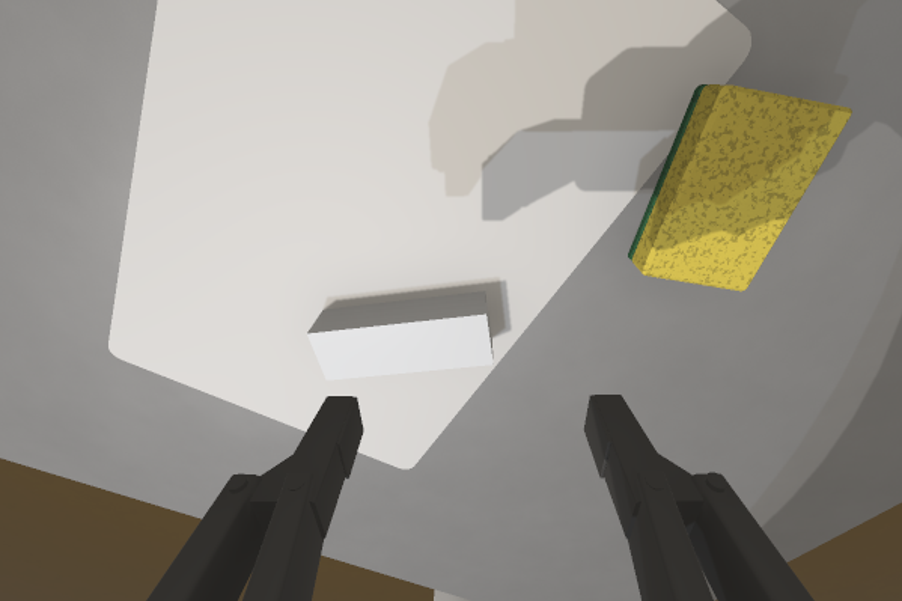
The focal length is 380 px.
(1) how far forward must the claw go to be level with the block at (x=404, y=336)
Solution: 9.1 cm
(2) Q: how far are the fingertips from the sponge at (x=732, y=184)?
Solution: 16.3 cm
(3) Point the gripper at the spot at (x=621, y=45): going by the camera picture, up or down?
Solution: up
(4) Where does the spot at (x=768, y=101) lie vertically with respect to the gripper's line of approach, according to the wrist camera?
Solution: 9.3 cm up
(5) how far left-right is the block at (x=404, y=336) relative to the hand
Solution: 4.0 cm to the left
(6) How far is the spot at (x=408, y=411) from the end of the gripper fingers?
Solution: 17.9 cm
(7) How far should the hand move laterally to line up with the spot at (x=768, y=101)?
Solution: 12.7 cm to the right
(8) Does the spot at (x=621, y=45) lie left or right of the jaws?
Solution: right
